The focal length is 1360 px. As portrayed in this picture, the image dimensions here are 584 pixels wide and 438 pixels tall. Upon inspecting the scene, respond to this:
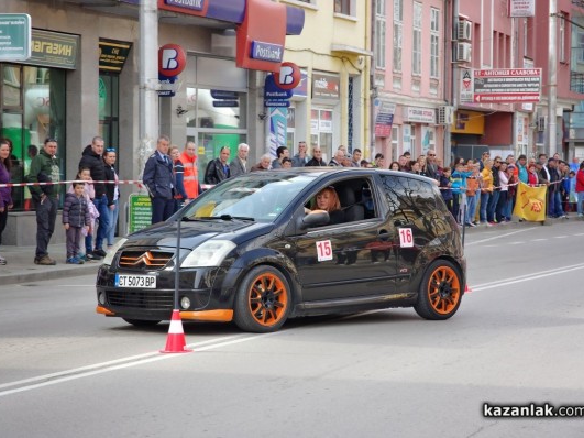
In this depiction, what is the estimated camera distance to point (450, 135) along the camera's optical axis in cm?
4807

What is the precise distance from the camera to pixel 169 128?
29.2 m

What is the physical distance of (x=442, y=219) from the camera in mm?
13925

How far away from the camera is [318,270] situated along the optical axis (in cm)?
1250

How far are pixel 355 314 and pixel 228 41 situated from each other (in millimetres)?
17721

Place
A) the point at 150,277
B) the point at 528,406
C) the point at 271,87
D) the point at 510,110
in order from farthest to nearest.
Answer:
the point at 510,110, the point at 271,87, the point at 150,277, the point at 528,406

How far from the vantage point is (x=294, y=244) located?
12.3 metres

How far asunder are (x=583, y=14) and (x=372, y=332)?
5356 cm

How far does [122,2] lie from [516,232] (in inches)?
513

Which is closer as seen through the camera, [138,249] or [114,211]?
[138,249]

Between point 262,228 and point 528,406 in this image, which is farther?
point 262,228

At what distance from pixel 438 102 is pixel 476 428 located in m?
38.4

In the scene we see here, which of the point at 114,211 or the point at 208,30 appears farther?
the point at 208,30

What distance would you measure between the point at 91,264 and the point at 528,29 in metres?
39.8

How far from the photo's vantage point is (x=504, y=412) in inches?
332

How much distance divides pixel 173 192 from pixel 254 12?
8.33 meters

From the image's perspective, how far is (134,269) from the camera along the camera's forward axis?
39.6 feet

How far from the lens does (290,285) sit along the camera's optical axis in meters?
12.3

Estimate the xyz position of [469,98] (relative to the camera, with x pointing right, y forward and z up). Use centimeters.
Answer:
(607, 4667, 413)

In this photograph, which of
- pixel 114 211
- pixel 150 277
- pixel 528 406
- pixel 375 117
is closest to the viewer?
pixel 528 406

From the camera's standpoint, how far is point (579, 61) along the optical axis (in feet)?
246

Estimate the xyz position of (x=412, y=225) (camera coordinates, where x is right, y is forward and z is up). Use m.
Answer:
(1.20, 13.49, -0.06)

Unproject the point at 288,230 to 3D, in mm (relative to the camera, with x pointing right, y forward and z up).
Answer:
(-30, 12359, -105)
